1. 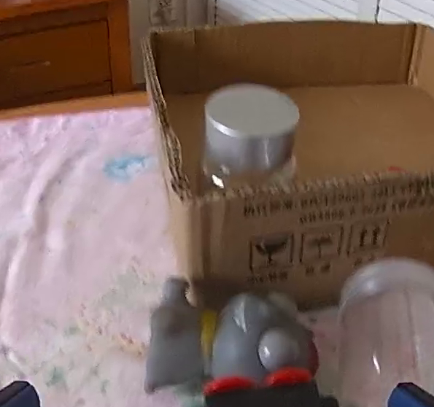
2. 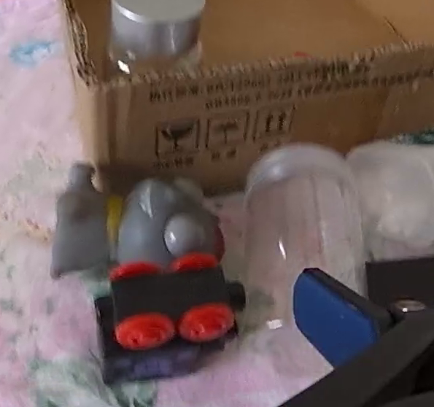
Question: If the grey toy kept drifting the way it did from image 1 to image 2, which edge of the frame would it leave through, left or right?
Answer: Left.

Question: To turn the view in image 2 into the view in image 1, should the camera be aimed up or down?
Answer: Up.

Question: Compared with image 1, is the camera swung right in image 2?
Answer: Yes.

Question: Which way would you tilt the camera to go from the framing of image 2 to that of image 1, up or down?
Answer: Up.

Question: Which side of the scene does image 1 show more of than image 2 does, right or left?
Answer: Left.

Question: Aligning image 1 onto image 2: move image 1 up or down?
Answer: Up.

